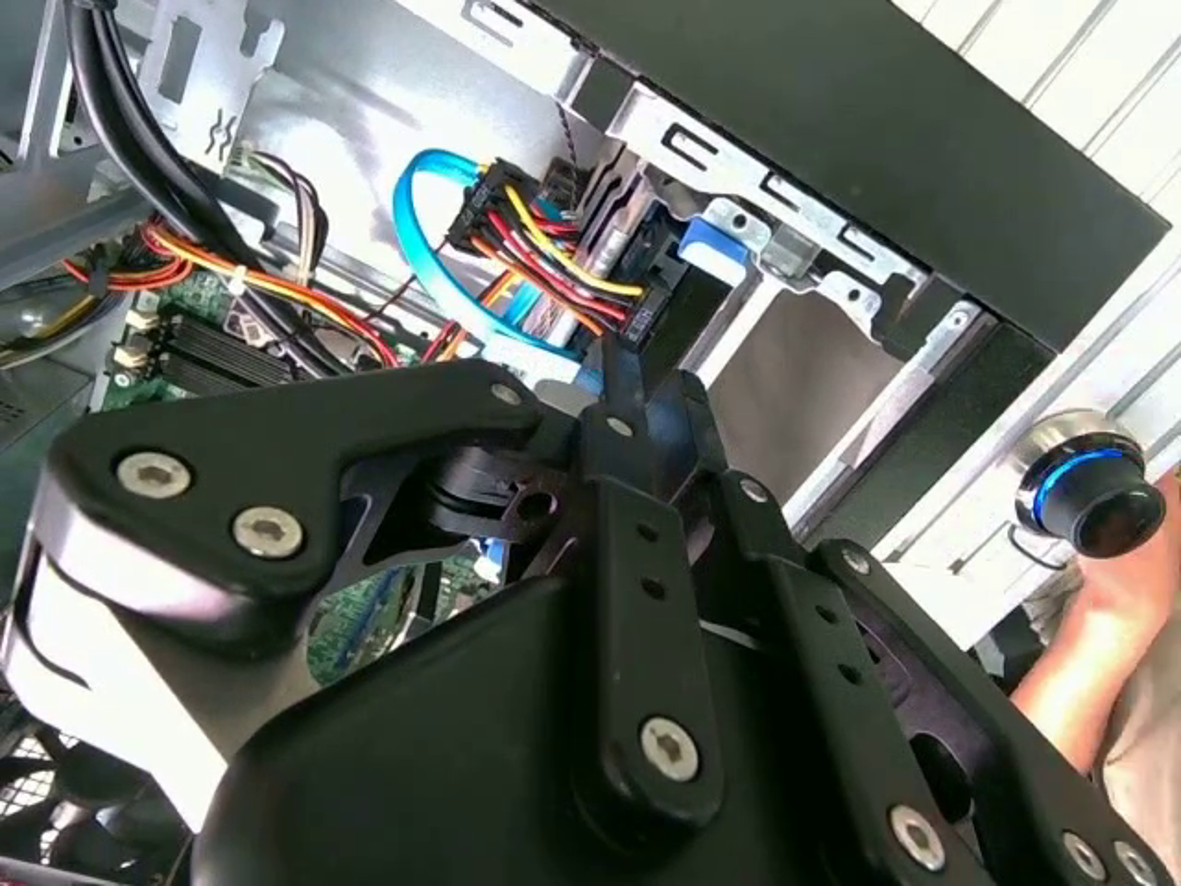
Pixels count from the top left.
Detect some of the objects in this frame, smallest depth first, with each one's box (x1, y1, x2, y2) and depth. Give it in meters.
1. black power connector: [447, 159, 541, 255], 0.176 m
2. multicolored wire bundle: [471, 186, 644, 336], 0.177 m
3. black cable bundle: [66, 0, 349, 377], 0.183 m
4. multicolored wire bundle: [146, 225, 400, 367], 0.252 m
5. multicolored wire bundle: [238, 150, 330, 286], 0.268 m
6. multicolored wire bundle: [63, 257, 194, 293], 0.288 m

